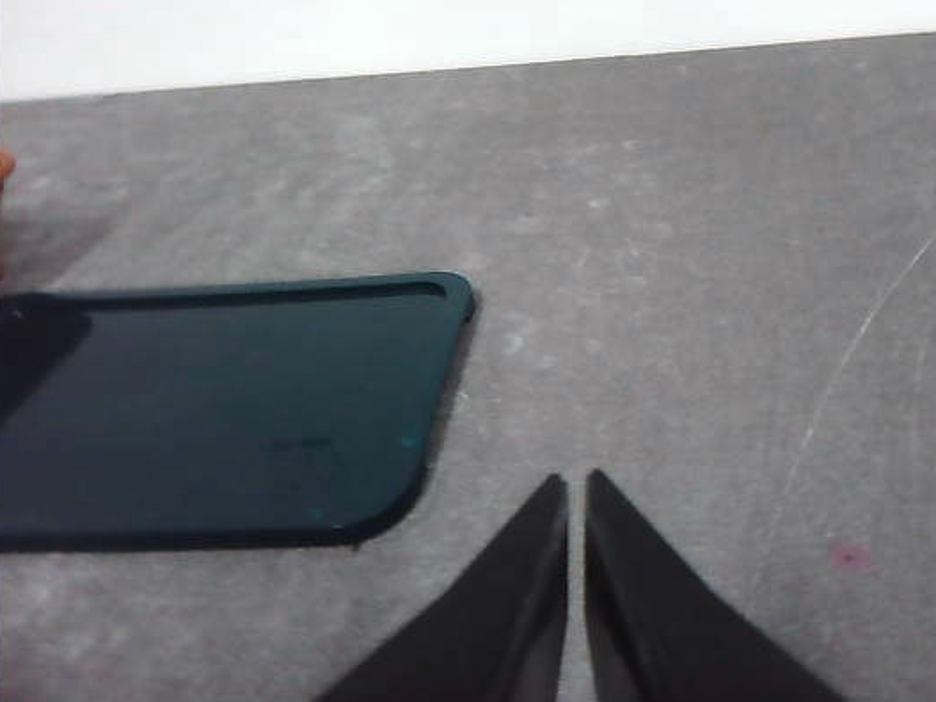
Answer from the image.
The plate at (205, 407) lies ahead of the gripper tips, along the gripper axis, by one hundred ninety-three millimetres.
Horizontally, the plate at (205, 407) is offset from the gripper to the left.
